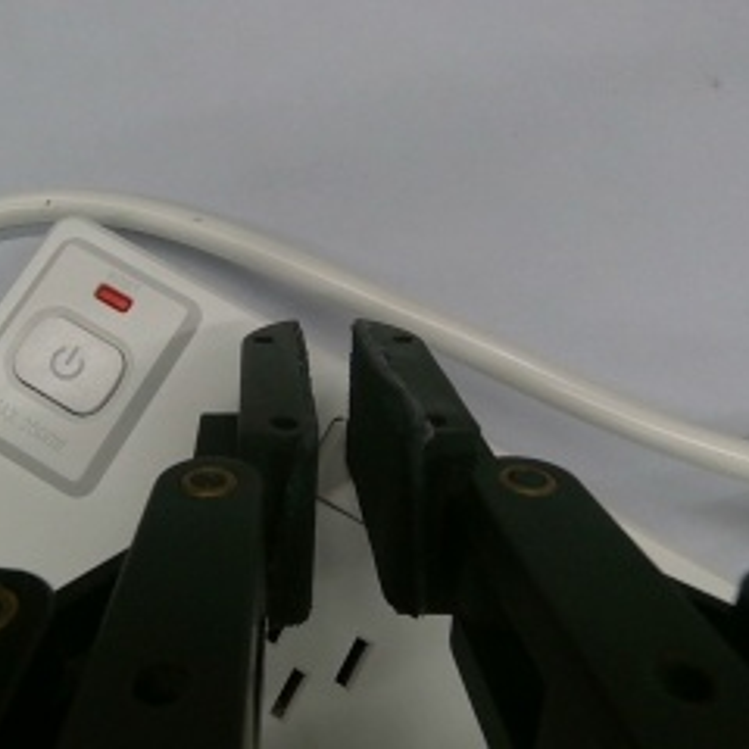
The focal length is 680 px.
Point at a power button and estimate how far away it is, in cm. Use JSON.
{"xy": [67, 363], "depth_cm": 11.3}
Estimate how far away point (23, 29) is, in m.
0.161
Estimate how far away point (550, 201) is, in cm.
15.2
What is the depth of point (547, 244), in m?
0.150
